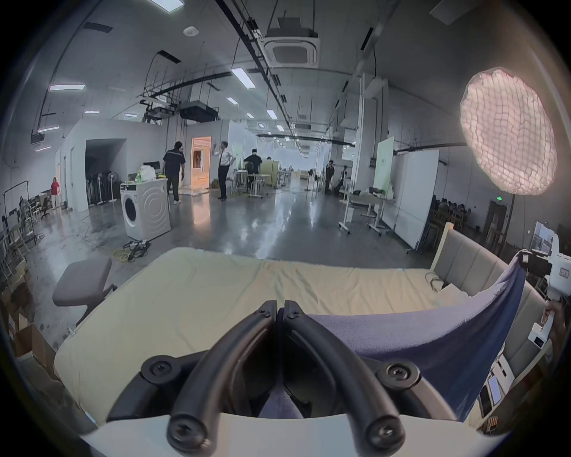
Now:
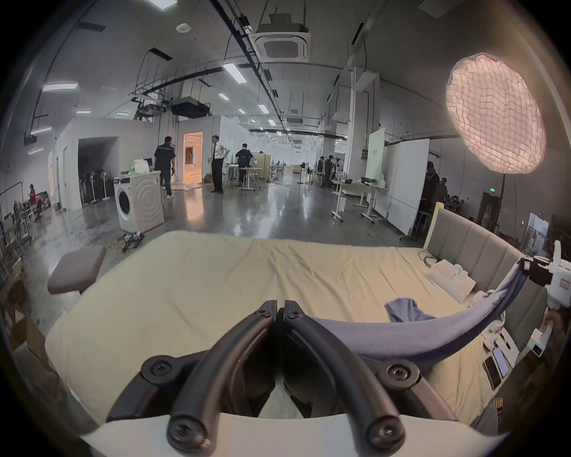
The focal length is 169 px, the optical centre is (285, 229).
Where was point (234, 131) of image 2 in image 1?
[242, 136]
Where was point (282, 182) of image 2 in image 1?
[289, 189]
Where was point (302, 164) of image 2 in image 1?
[310, 171]
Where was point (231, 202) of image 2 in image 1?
[238, 210]
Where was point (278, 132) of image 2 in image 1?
[286, 137]
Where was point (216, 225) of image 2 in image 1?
[222, 234]
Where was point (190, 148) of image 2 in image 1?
[198, 152]
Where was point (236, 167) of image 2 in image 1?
[244, 172]
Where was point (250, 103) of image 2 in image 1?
[258, 108]
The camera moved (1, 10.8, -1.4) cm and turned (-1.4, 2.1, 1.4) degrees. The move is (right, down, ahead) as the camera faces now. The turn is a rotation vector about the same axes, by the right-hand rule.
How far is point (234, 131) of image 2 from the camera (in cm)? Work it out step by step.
Match in image 1: (242, 136)
Lens distortion: too large to triangulate
Estimated depth ≈ 649.9 cm
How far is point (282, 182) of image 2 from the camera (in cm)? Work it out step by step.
Match in image 1: (289, 189)
Lens distortion: small
Without the rotation = (289, 189) rotated by (1.4, -2.1, -1.4) degrees = (282, 185)
Disparity in y = 185 - 182 = 3 px, too small to triangulate
Estimated depth ≈ 654.1 cm
